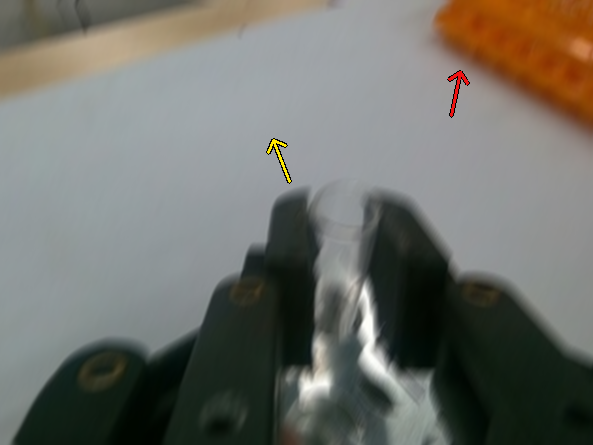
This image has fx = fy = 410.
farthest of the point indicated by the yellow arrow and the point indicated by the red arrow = point indicated by the red arrow
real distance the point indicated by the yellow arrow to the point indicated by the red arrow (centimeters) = 18.1
